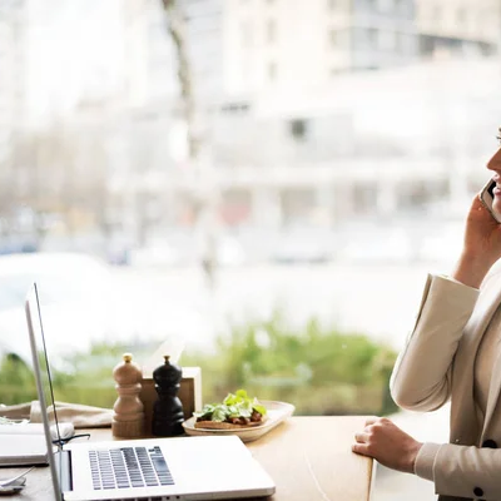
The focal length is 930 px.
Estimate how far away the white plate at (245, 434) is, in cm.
206.1
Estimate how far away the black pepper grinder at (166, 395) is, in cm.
207.8
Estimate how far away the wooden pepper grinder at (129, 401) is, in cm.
208.8
